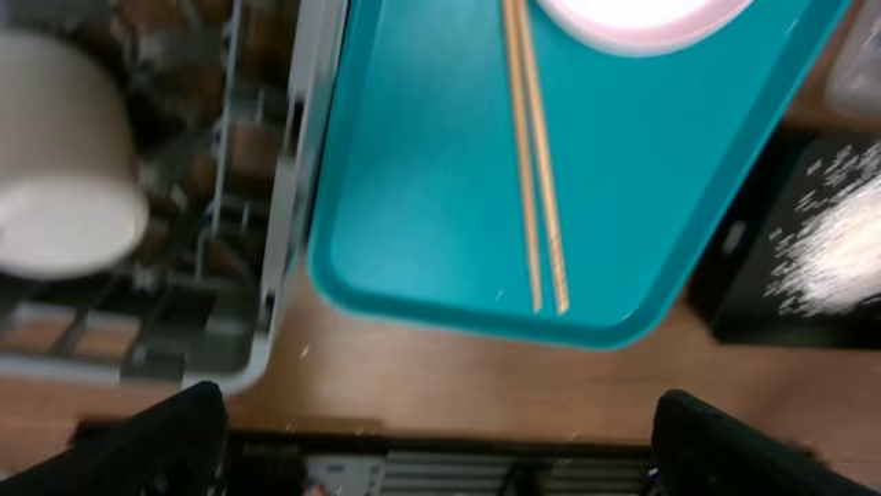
With respect to the fingers, the chopsticks at column 541, row 164 is located on the right.
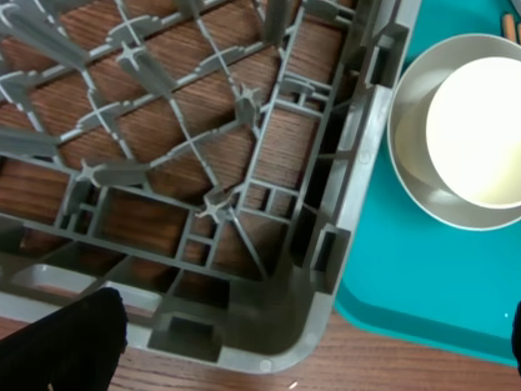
With respect to the fingers, the white bowl at column 489, row 129 is located on the right.
